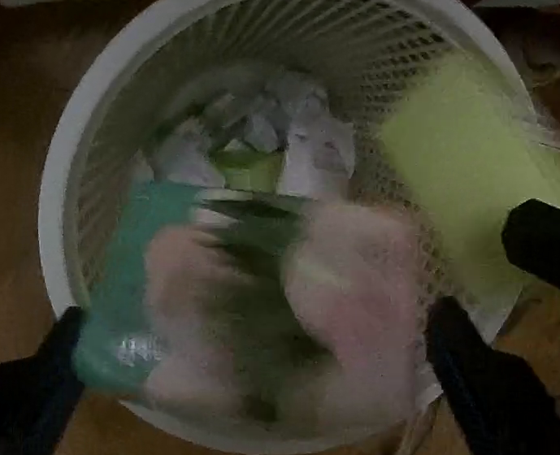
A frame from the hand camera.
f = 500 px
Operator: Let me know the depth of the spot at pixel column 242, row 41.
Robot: Around 302 millimetres.
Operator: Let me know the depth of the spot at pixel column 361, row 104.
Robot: Around 363 millimetres.
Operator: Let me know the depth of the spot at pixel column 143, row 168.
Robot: Around 321 millimetres.
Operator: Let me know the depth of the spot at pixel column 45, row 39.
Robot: Around 365 millimetres.
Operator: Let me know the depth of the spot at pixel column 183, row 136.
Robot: Around 347 millimetres.
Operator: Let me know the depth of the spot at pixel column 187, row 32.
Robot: Around 214 millimetres.
